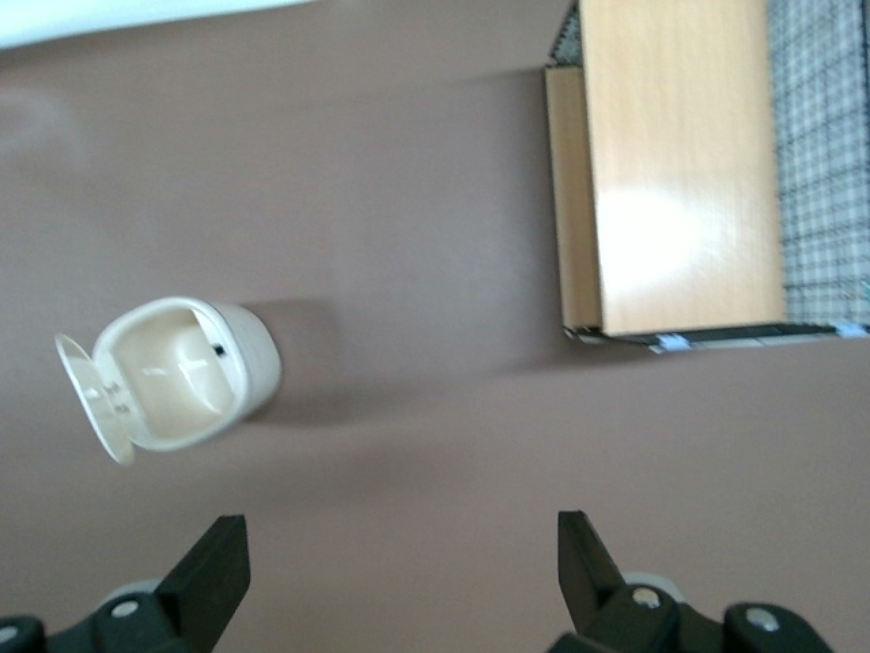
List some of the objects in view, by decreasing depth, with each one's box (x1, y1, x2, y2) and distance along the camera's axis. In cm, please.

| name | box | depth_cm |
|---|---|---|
| white mini trash bin | [56, 297, 281, 465] | 56.4 |
| light wooden box | [545, 0, 786, 337] | 44.1 |

